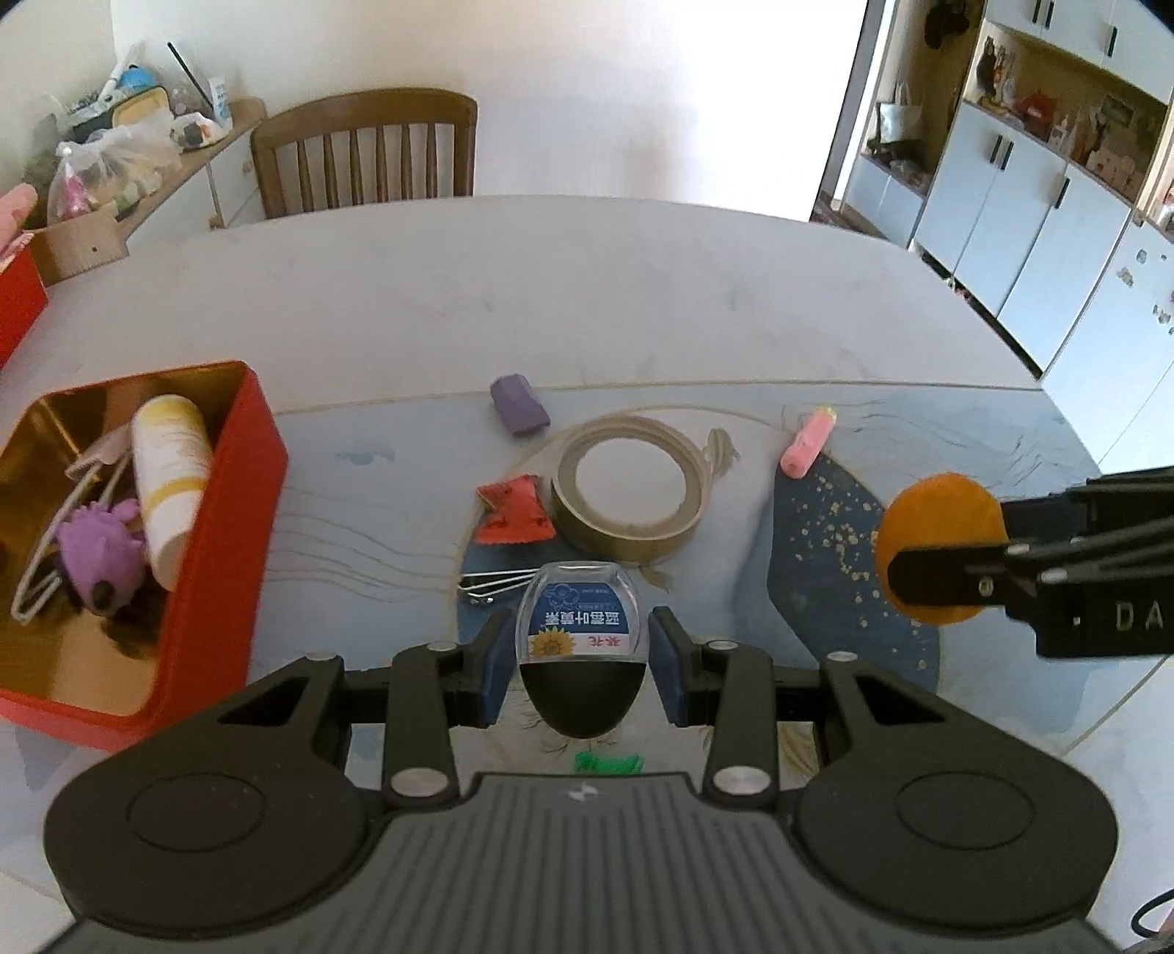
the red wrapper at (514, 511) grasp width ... 3 cm.
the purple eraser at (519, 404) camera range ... 29 cm.
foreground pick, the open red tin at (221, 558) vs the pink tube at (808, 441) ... The open red tin.
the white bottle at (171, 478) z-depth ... 19 cm.
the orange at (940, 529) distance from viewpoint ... 15 cm.
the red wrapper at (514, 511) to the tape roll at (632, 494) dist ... 6 cm.
